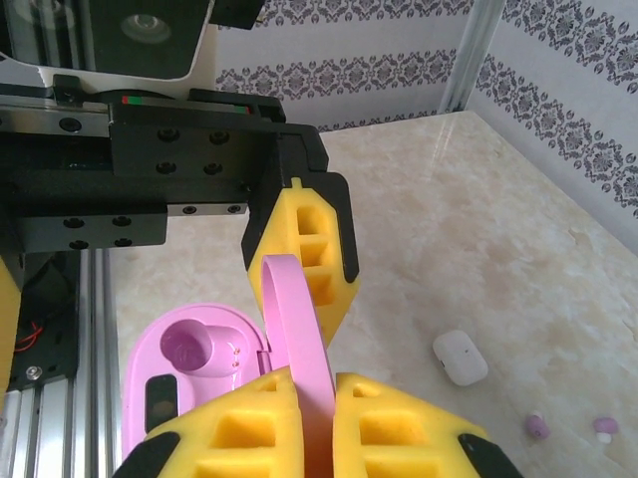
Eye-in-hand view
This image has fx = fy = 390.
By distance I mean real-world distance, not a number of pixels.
<question>Distance of point (298, 333) relative to point (364, 113)? Tell me briefly.</question>
<answer>It's about 795 millimeters.</answer>
<question>Distance of point (531, 296) relative to point (386, 232)? Tell me briefly.</question>
<answer>It's about 209 millimeters.</answer>
<question>Distance of point (41, 219) relative to point (626, 211)? Tell me briefly.</question>
<answer>It's about 720 millimeters.</answer>
<question>Measured from the camera, is point (531, 296) farther than point (298, 333)?</question>
<answer>Yep.</answer>
<question>Pick the nearer of point (41, 219) and point (557, 255). Tell me briefly.</question>
<answer>Point (41, 219) is nearer the lens.</answer>
